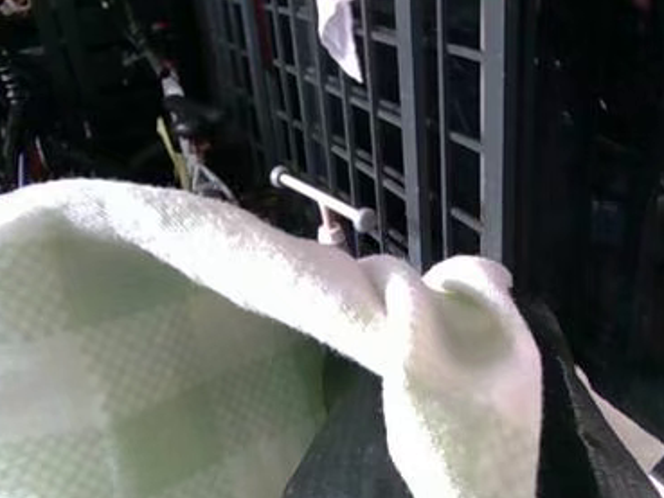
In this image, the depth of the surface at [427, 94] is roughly 110.3 centimeters.
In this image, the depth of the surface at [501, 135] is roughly 98.5 centimeters.
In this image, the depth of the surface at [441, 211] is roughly 117.4 centimeters.
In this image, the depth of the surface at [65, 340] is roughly 7.4 centimeters.
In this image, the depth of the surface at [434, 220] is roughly 119.3 centimeters.
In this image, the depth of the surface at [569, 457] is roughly 6.6 centimeters.
